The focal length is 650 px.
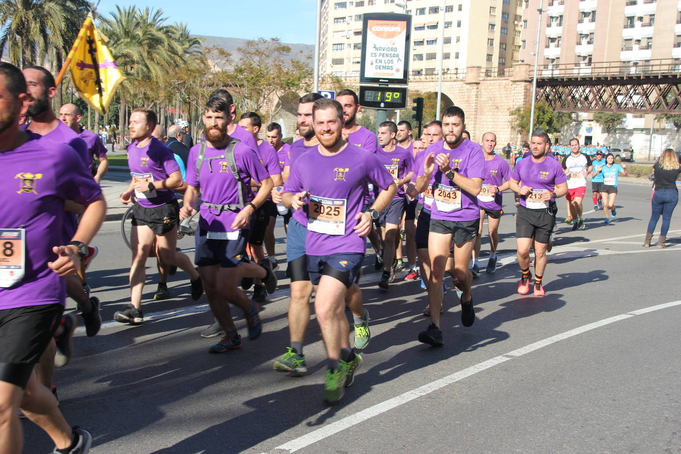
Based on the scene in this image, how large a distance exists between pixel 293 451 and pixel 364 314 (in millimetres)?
1886

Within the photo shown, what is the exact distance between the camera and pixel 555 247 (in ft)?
40.2

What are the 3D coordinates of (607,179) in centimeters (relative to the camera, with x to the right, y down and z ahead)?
(677, -120, 1656)

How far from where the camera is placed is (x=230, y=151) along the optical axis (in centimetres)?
532

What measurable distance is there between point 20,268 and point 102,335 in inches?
123

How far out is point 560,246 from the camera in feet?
40.9

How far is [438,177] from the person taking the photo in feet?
20.5

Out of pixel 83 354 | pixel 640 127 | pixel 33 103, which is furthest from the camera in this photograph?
pixel 640 127

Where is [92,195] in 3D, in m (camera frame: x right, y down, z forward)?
(-1.20, -0.15, 3.15)

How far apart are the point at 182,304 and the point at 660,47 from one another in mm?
84791

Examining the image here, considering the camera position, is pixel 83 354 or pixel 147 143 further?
pixel 147 143

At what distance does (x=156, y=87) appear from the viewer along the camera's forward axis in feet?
151

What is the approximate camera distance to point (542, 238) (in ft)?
27.5

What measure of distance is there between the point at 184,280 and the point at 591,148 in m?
20.1

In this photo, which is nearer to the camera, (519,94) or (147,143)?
(147,143)

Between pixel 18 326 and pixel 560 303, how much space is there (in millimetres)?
6412

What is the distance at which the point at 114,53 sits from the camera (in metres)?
40.7

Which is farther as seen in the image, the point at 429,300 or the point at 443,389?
the point at 429,300

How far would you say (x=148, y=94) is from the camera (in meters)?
46.9

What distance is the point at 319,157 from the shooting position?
4629 millimetres

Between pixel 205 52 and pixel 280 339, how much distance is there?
1862 inches

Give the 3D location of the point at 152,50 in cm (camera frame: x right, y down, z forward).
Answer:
(-1275, -1201, 4438)

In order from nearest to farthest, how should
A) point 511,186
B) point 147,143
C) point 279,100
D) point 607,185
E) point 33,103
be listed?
point 33,103, point 147,143, point 511,186, point 607,185, point 279,100
